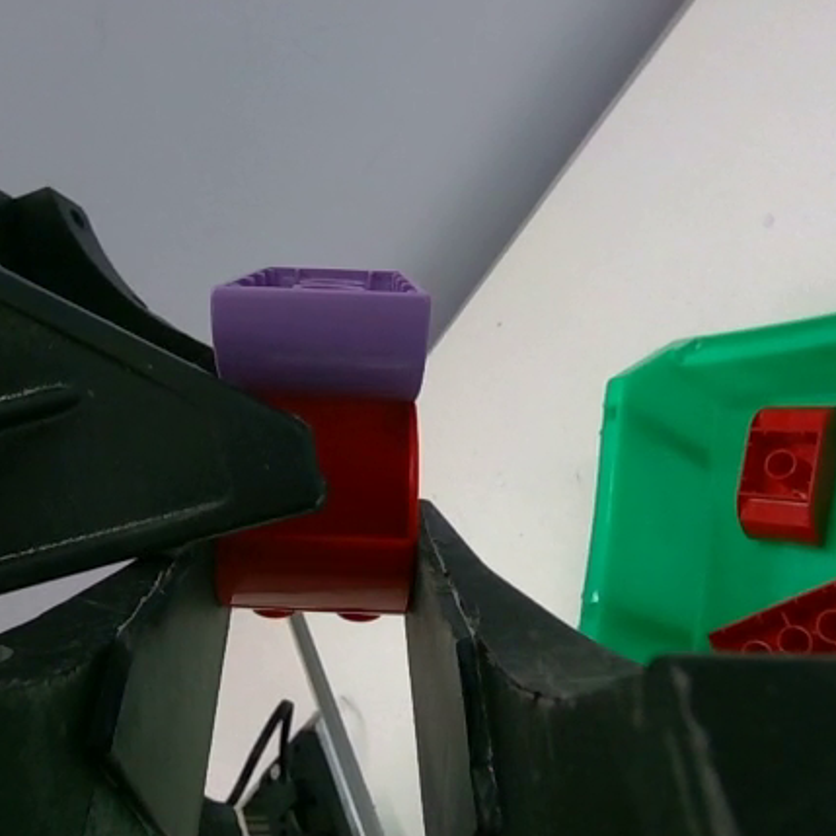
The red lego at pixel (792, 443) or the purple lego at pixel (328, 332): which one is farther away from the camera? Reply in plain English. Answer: Between the red lego at pixel (792, 443) and the purple lego at pixel (328, 332), the more distant from the lens is the red lego.
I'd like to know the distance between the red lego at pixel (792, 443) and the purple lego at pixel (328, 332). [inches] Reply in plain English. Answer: The estimated distance from the purple lego at pixel (328, 332) to the red lego at pixel (792, 443) is 11.8 in.
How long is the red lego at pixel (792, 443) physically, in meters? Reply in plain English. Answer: Tip to tip, the red lego at pixel (792, 443) measures about 0.058 m.
